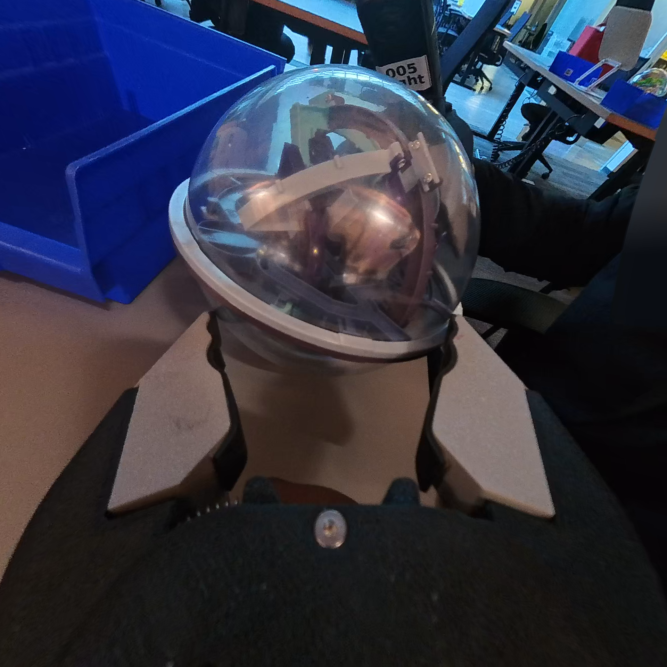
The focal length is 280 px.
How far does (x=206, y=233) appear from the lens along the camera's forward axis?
0.342 ft

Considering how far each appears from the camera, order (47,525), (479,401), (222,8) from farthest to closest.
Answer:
(222,8)
(479,401)
(47,525)

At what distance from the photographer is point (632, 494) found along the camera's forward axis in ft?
0.588

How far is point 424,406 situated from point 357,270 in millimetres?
150

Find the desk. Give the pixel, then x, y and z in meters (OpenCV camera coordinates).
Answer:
(54,343), at (-0.176, 0.006, 0.176)

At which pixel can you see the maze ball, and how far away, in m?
(324, 216), 0.099 m

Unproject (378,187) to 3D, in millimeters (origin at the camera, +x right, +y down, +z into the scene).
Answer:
(16, -53, 101)

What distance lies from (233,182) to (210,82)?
1.068ft

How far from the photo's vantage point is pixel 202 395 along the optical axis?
81 millimetres

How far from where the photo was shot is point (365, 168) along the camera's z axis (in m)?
0.101

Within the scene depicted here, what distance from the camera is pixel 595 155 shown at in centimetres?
394.2

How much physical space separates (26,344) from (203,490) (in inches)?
7.64

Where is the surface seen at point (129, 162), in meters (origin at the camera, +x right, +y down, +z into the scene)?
(-0.108, -0.090, 0.147)

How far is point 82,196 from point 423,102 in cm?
15.7

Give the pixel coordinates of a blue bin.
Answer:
[108,144]

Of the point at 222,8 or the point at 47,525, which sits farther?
the point at 222,8

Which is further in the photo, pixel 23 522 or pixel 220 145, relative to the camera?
pixel 23 522

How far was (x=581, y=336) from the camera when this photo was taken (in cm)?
24.8

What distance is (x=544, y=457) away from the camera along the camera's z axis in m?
0.066

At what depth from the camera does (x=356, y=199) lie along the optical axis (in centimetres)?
10.0
